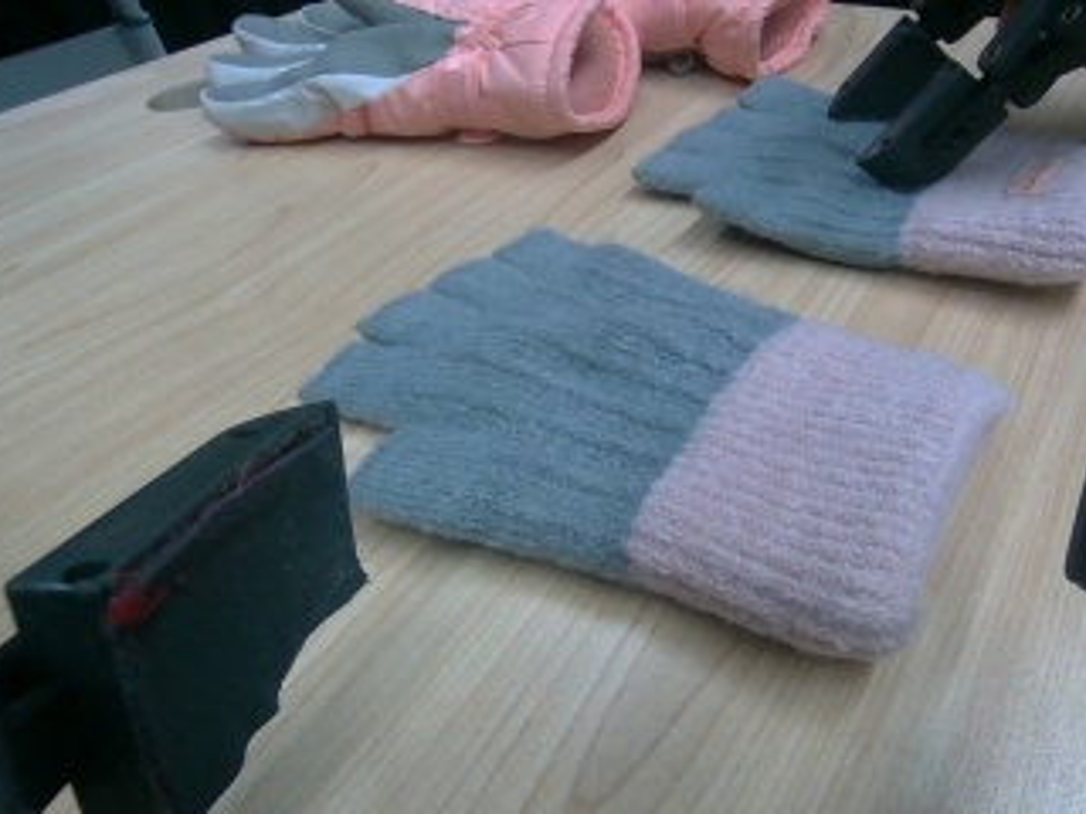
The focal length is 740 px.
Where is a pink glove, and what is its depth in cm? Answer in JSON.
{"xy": [480, 69], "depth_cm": 28.8}
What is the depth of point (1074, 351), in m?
0.190
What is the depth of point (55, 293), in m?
0.248
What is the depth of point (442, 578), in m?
0.151
